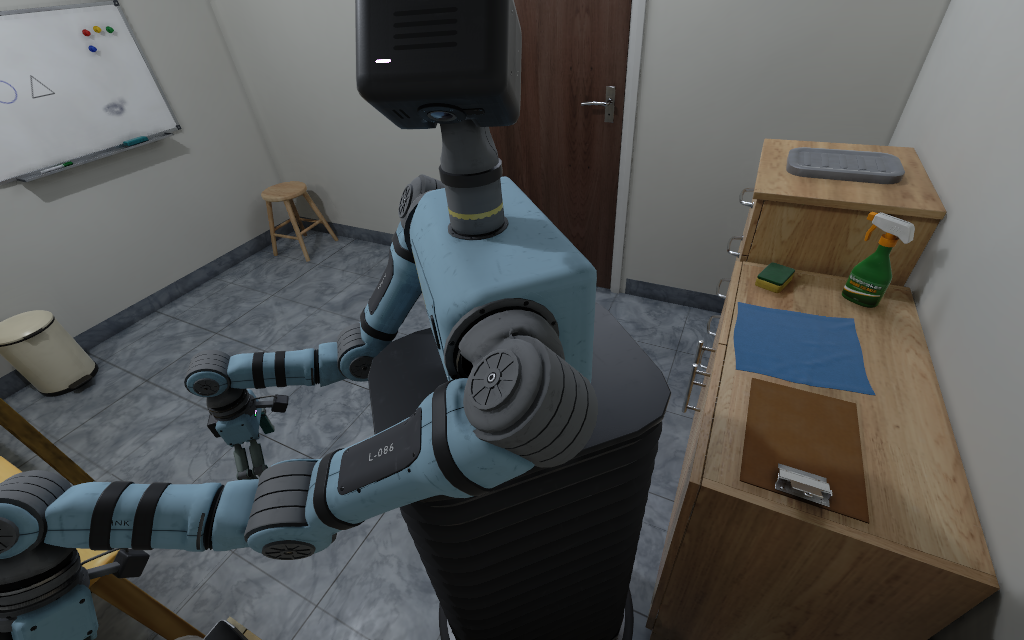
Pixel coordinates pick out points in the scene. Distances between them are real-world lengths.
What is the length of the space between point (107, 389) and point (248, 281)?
0.997 meters

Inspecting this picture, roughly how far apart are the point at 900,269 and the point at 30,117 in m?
3.538

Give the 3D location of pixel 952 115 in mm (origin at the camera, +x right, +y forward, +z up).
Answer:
(1166, 1199, 541)

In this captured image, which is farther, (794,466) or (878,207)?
(878,207)

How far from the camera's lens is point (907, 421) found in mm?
867

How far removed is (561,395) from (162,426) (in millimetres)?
2409

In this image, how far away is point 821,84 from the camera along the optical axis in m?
1.679

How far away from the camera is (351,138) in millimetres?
2843

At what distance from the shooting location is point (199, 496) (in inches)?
18.00

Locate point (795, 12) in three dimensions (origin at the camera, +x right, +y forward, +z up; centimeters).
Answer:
(99.9, 159.5, 108.3)

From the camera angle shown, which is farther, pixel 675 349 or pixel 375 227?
pixel 375 227

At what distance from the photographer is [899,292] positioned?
1.174m

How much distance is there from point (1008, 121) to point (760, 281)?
545 mm

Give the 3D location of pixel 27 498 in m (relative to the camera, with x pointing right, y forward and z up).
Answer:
(-0.436, 0.408, -0.161)

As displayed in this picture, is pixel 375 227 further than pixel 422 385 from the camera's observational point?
Yes

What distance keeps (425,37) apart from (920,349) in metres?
1.219

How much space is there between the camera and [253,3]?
2579mm

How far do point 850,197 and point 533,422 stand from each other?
4.170 feet

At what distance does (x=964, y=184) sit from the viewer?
3.416ft

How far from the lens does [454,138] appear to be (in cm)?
42.7

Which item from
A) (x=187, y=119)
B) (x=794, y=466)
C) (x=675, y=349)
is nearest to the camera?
(x=794, y=466)

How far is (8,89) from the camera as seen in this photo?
2.059m

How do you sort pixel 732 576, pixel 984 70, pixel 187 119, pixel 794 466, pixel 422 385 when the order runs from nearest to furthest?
pixel 422 385, pixel 794 466, pixel 732 576, pixel 984 70, pixel 187 119
